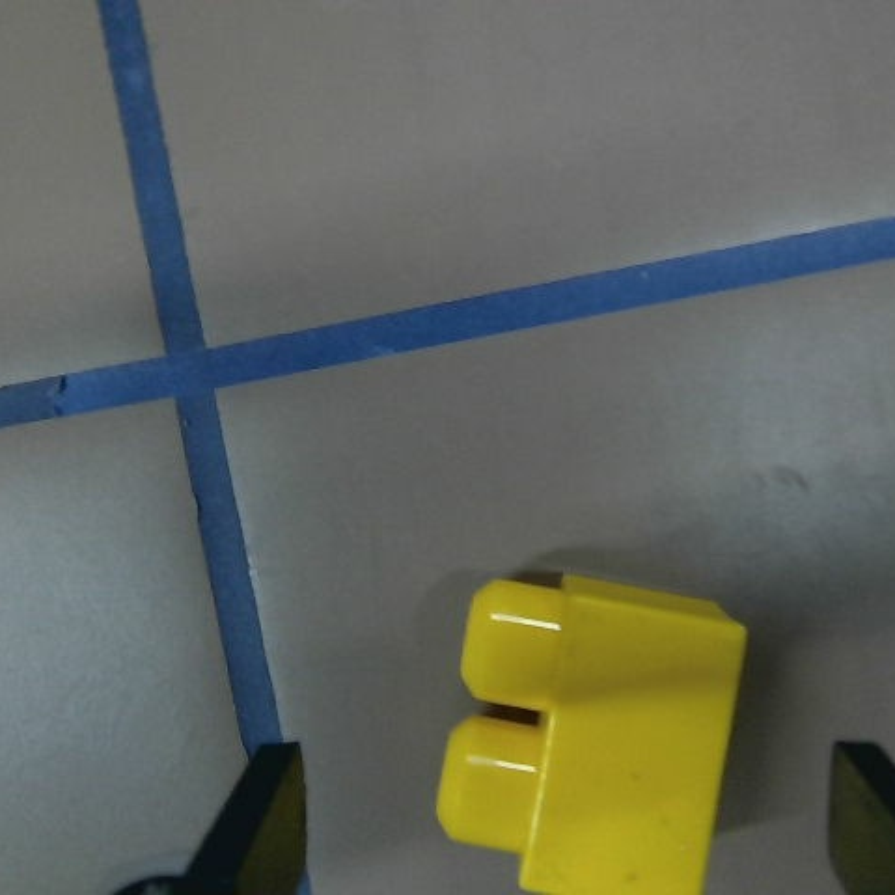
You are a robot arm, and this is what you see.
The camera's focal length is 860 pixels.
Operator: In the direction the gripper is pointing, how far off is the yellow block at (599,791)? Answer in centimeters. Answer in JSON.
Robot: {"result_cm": 1}
